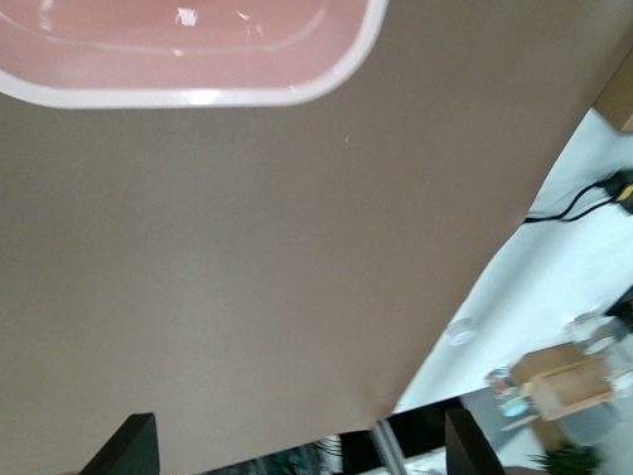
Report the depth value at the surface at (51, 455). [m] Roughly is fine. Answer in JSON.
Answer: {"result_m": 0.83}
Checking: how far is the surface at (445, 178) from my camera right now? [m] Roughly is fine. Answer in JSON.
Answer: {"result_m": 0.65}
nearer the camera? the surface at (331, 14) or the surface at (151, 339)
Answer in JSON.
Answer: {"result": "surface at (331, 14)"}
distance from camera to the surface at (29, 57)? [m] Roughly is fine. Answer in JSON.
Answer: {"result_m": 0.27}
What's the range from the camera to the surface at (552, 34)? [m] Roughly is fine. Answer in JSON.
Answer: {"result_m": 0.53}
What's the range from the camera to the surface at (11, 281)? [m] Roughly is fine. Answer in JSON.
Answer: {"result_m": 0.54}
